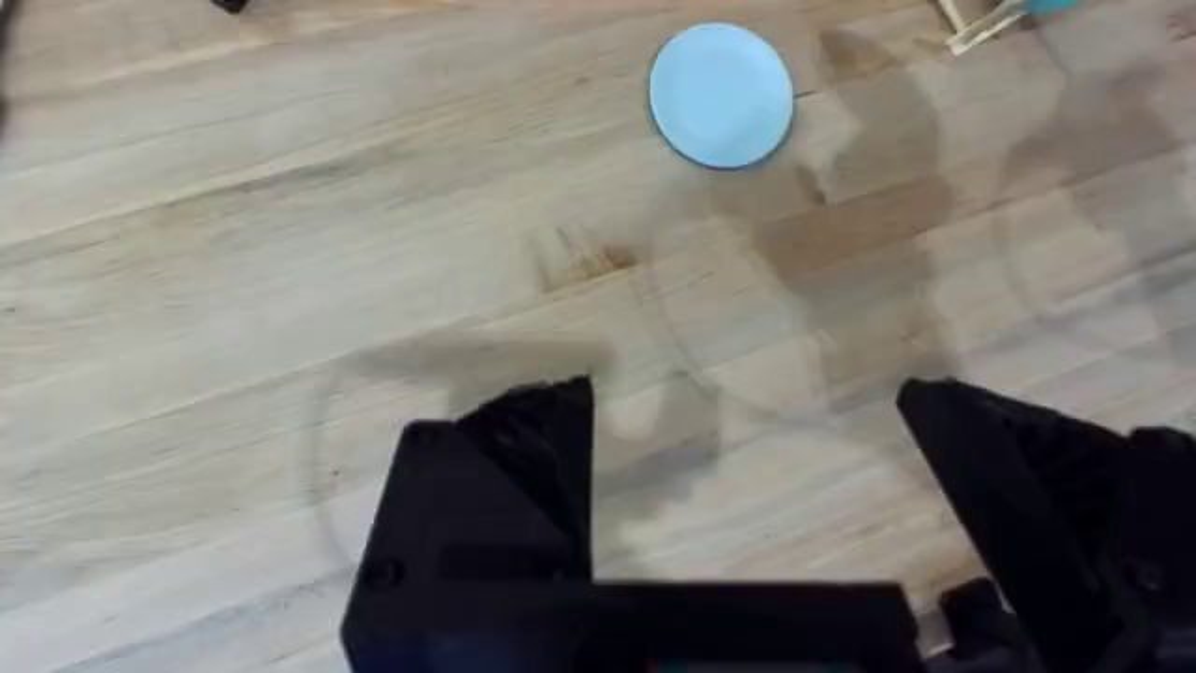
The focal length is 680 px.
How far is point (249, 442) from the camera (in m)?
0.46
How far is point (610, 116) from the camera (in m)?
0.52
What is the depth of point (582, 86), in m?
0.52
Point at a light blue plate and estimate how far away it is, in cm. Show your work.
Position in the image: (724, 94)
Edge pixels: (649, 96), (795, 96)
Size in pixels = 795 − 649 = 146 px
Actual size ≈ 11.7 cm
Distance = focal length × actual size / size in pixels = 680 × 11.7 / 146 = 54.5 cm
